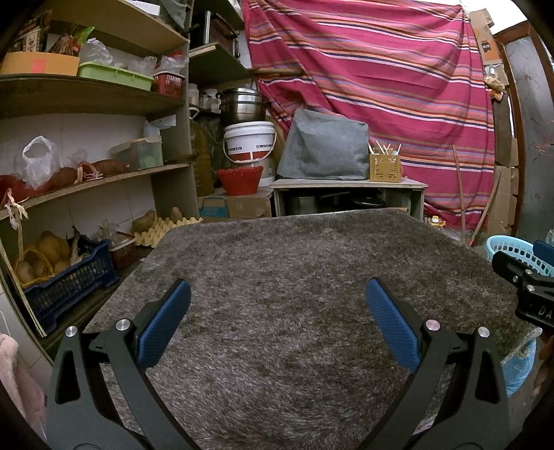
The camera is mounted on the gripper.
In the comparison between point [297, 208] and point [331, 338], the closer to the camera is point [331, 338].
Between point [179, 347] and point [198, 100], the one closer to the camera is point [179, 347].
The camera is separated from point [228, 112] by 1.102 m.
Taking depth into account, point [246, 102] and point [179, 347] are 1.201 m apart.
The depth of point [321, 377] is 0.160 m.
From where the picture was taken, point [246, 102] is about 1.077 m away.
